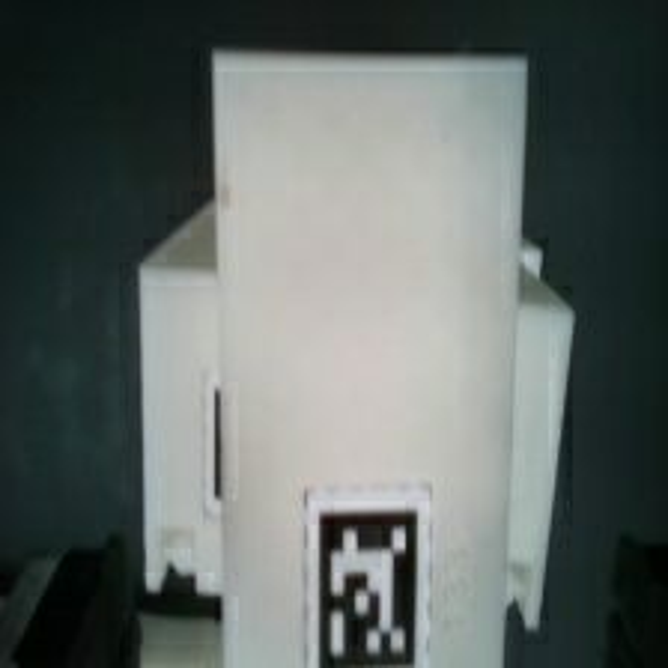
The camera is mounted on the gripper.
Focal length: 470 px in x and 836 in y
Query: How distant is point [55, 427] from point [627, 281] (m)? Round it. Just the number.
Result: 0.33
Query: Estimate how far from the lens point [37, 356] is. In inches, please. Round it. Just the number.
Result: 11
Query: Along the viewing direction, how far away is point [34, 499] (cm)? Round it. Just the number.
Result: 28
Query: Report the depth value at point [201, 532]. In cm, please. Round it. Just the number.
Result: 13
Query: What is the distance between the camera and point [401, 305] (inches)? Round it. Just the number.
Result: 4
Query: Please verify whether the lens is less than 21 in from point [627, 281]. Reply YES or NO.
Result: YES.
